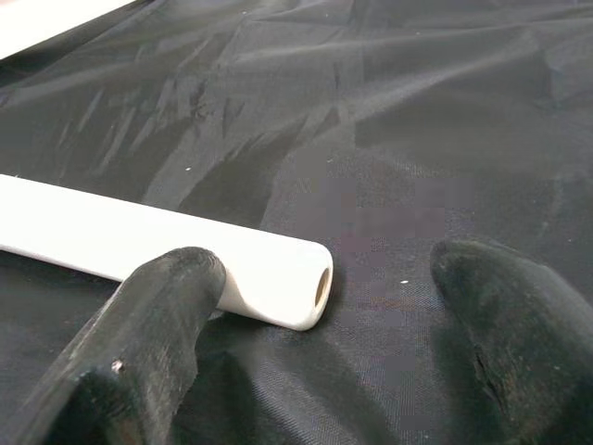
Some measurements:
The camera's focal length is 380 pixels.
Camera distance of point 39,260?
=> 12.6 cm
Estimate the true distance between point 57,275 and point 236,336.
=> 7.1 cm
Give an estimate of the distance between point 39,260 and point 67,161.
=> 8.2 cm
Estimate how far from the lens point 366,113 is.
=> 18.0 cm
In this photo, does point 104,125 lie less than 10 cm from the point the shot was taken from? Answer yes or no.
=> No
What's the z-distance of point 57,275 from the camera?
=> 13.0 cm
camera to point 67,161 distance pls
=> 18.9 cm
